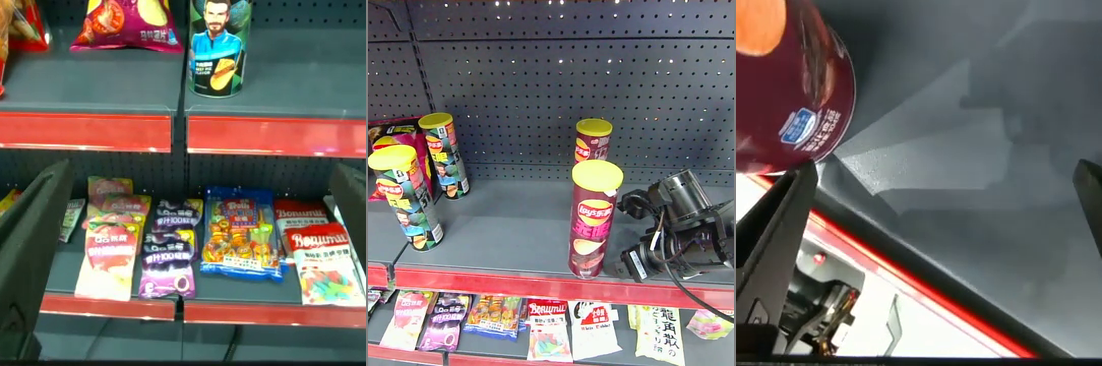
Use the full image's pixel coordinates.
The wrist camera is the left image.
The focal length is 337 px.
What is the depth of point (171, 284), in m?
0.654
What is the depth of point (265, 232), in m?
0.723
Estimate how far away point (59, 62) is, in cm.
47.9
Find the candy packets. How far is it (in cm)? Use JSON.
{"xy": [158, 249], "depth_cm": 71.5}
